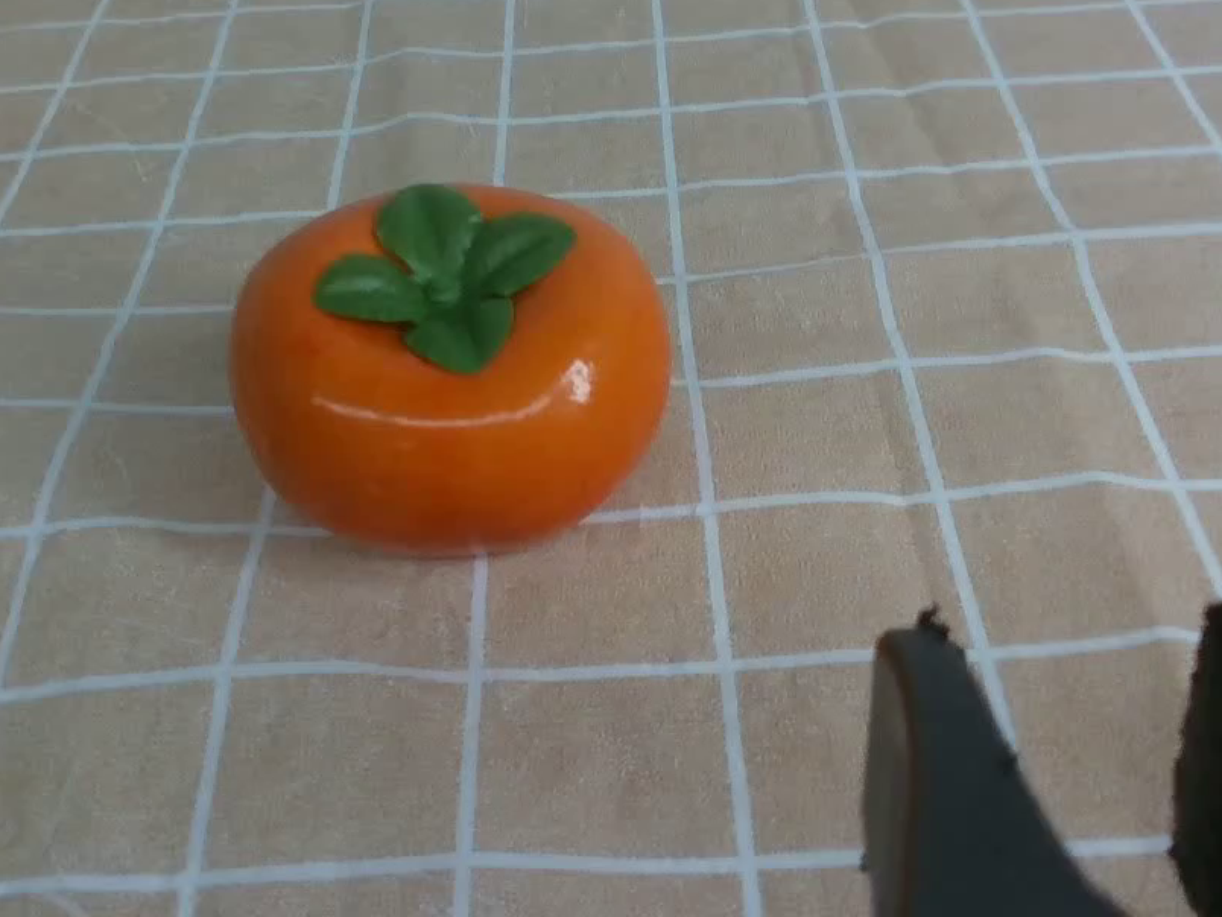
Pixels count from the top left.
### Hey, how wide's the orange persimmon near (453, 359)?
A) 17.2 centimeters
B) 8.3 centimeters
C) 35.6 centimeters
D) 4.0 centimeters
B

